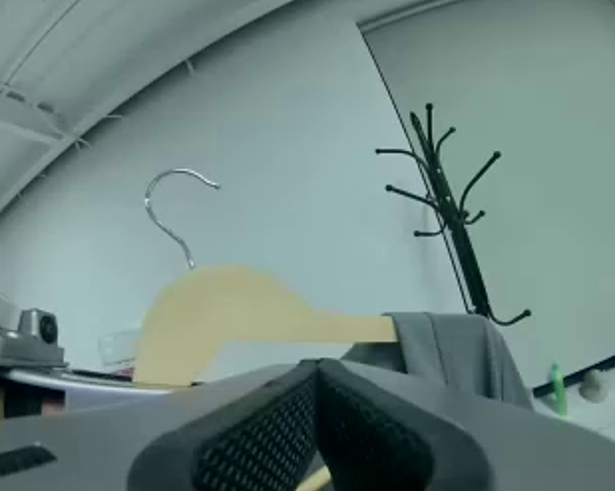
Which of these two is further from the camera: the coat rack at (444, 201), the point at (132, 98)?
point at (132, 98)
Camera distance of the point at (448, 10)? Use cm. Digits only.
124.6
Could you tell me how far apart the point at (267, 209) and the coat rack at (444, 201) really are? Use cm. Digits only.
78.9
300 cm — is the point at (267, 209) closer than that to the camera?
yes
